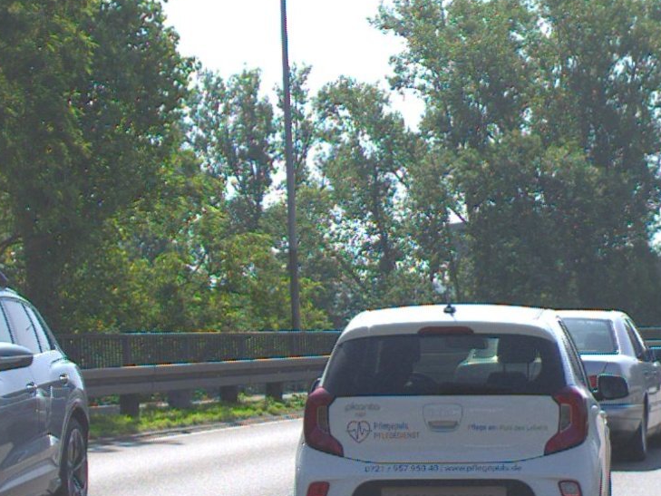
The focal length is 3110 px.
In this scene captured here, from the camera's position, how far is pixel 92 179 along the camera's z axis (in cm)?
4329

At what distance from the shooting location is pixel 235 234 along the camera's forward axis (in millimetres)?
52894

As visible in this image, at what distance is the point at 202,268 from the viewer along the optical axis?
53.7 meters

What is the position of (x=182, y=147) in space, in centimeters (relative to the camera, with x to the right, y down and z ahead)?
(-212, -144, 4478)

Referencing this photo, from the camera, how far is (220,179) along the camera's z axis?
5137 centimetres

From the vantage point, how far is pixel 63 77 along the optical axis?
38433 mm

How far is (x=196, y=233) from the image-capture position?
53.4m

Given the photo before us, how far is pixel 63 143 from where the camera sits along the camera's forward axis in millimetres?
38724

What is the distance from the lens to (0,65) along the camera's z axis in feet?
123

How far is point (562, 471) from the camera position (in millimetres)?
15169

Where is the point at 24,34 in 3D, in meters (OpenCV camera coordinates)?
(-3.83, -2.66, 39.09)
